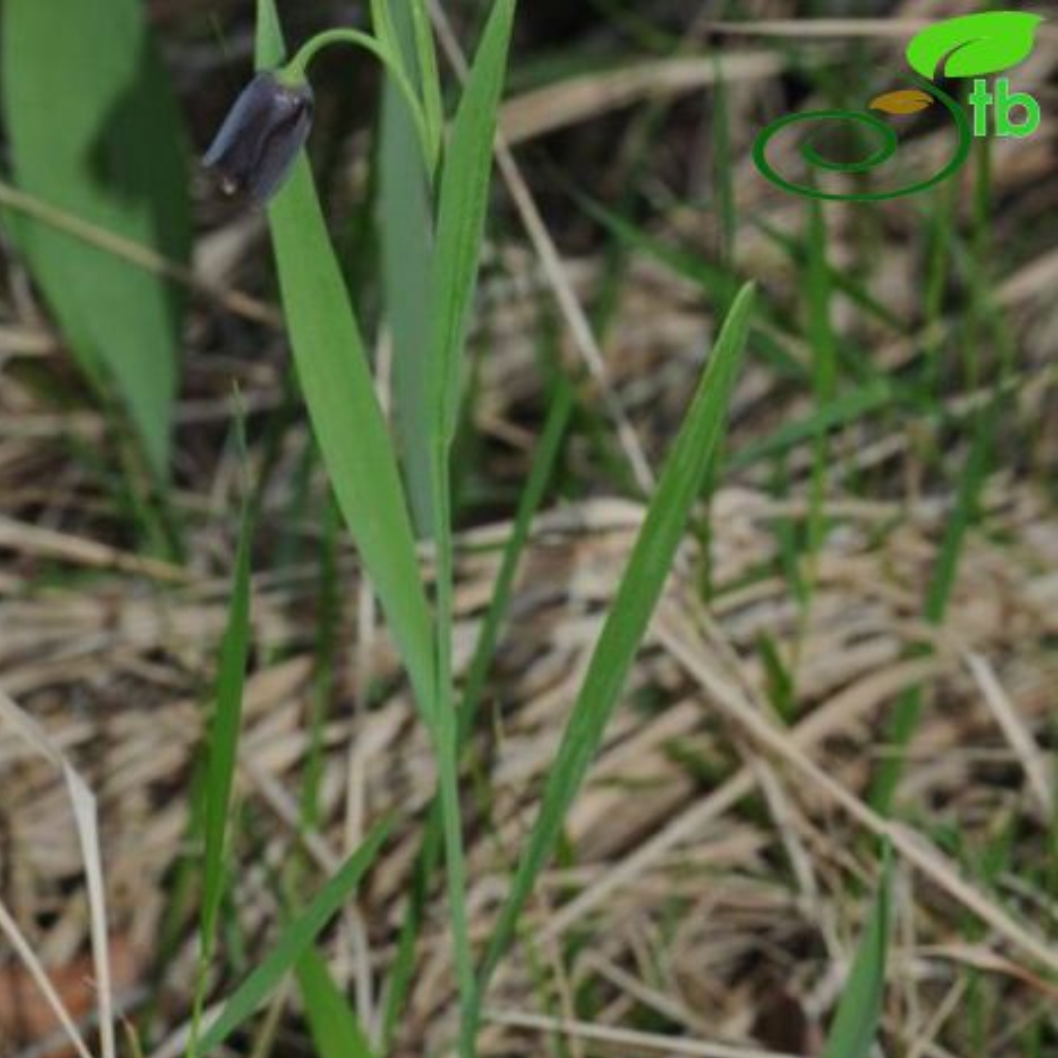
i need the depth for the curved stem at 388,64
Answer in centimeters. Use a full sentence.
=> The range from the camera to the curved stem at 388,64 is 56.8 centimeters.
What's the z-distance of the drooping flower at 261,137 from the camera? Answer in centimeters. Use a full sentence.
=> The estimated depth of the drooping flower at 261,137 from the camera is 56.9 centimeters.
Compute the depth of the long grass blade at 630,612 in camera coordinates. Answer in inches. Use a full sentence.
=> The long grass blade at 630,612 has a depth from the camera of 23.6 inches.
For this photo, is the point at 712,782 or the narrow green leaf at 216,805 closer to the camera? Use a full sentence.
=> Comparing the point at 712,782 and the narrow green leaf at 216,805, the smaller distance from the camera belongs to the narrow green leaf at 216,805.
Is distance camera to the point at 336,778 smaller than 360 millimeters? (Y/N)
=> N.
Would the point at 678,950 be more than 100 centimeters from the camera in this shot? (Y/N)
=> N.
